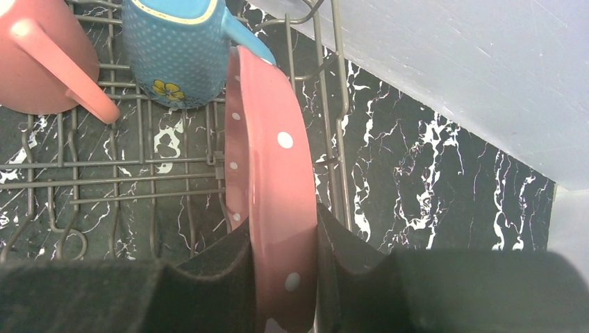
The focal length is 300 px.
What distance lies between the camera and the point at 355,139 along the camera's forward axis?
34.8 centimetres

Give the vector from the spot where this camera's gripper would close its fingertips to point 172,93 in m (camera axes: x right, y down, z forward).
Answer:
(-0.087, -0.077, 0.082)

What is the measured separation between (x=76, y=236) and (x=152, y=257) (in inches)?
2.39

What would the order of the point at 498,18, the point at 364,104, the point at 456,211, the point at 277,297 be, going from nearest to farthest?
the point at 277,297 → the point at 498,18 → the point at 364,104 → the point at 456,211

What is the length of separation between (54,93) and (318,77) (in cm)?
23.7

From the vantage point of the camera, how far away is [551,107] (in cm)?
33.8

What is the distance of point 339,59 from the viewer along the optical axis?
0.245 m

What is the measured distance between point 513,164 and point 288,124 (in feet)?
1.515

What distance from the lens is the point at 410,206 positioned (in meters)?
0.365

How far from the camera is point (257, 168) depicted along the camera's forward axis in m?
0.100

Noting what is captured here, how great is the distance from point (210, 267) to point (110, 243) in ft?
0.745

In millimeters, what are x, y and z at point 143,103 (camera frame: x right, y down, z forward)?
(-136, -59, 270)

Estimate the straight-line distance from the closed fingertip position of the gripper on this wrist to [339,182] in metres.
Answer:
0.184

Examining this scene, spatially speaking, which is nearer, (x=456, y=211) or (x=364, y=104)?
(x=364, y=104)

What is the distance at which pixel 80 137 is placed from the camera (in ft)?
0.816

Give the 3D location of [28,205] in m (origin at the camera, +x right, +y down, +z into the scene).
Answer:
(-0.206, 0.027, 0.230)

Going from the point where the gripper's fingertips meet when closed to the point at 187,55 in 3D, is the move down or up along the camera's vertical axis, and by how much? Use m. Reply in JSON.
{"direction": "up", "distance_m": 0.092}

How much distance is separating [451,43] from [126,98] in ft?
1.022

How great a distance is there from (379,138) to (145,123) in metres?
0.252

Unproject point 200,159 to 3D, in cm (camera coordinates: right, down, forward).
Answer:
(-8.7, -1.0, 27.7)

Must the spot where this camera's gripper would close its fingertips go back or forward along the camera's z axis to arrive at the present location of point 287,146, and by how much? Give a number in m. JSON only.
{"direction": "back", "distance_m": 0.041}

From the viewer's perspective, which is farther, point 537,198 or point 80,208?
point 537,198

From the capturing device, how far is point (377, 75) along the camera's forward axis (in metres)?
0.367

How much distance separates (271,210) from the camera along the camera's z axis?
3.89 inches

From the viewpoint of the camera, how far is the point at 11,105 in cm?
21.4

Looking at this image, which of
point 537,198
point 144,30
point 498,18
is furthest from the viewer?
point 537,198

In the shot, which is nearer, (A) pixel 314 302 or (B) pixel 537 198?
(A) pixel 314 302
